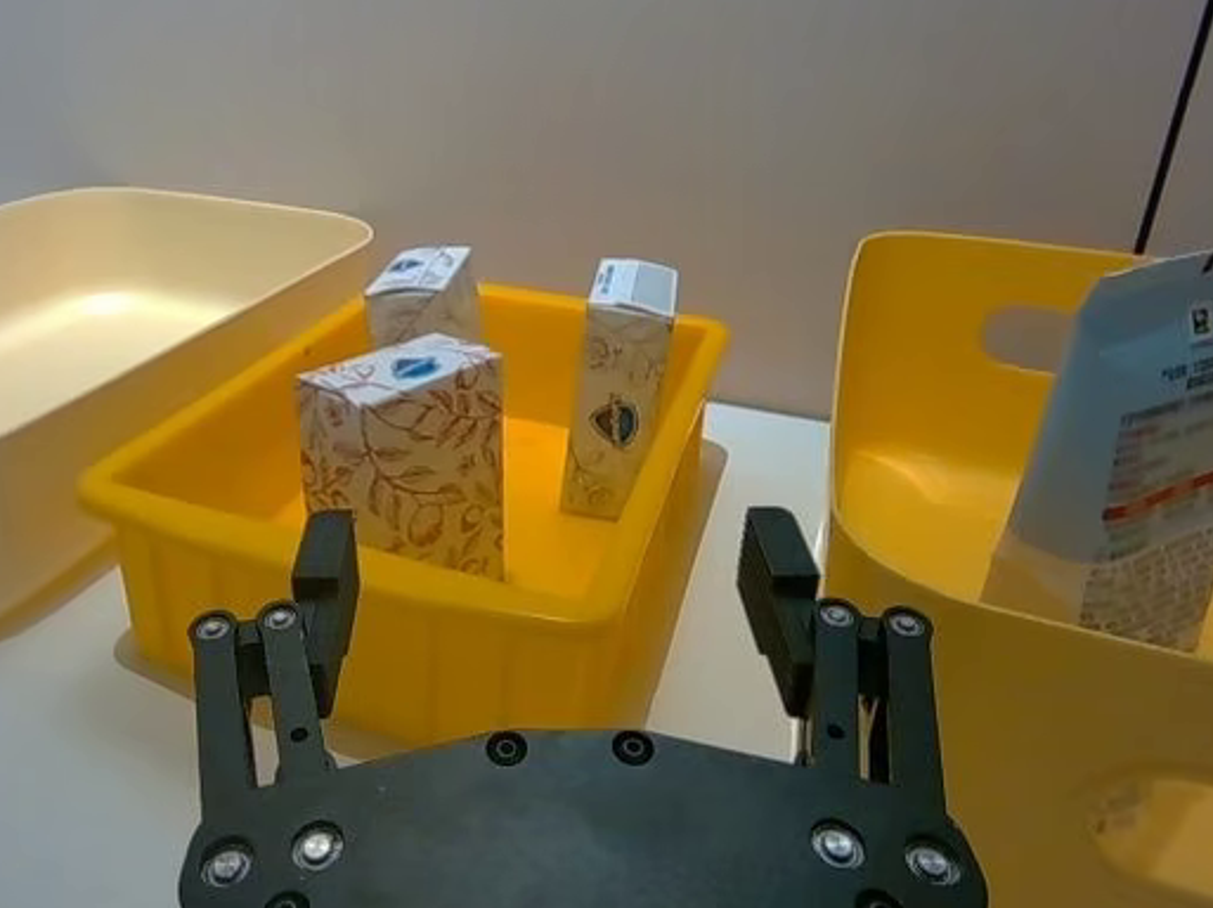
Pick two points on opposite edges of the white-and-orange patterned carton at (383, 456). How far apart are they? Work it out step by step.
Actual span ≈ 6.8 cm
Edge pixels: (303, 456), (502, 456)
Span in the image = 502 - 303 = 199 px
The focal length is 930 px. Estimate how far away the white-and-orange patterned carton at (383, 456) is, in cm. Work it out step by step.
Distance from the camera = focal length × actual span / span in the image = 930 × 6.8 / 199 = 31.8 cm
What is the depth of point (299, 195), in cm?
58.8
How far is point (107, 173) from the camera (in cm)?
64.1
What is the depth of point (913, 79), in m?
0.437
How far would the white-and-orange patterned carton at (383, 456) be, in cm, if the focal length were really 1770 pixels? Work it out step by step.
Distance from the camera = focal length × actual span / span in the image = 1770 × 6.8 / 199 = 60.5 cm
